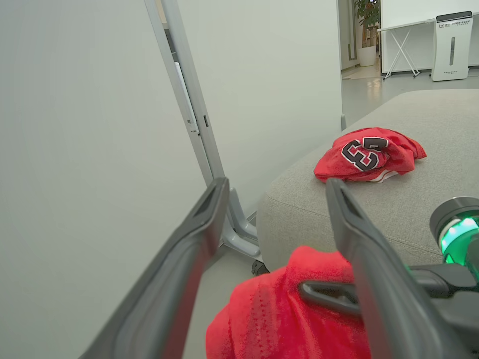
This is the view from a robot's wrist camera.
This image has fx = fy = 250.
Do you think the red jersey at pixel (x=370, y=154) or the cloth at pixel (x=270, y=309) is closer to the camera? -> the cloth
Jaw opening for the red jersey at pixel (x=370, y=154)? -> 10.7 centimeters
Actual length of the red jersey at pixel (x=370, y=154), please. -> 20.9 centimeters
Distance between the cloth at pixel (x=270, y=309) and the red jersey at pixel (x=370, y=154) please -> 39.3 centimeters
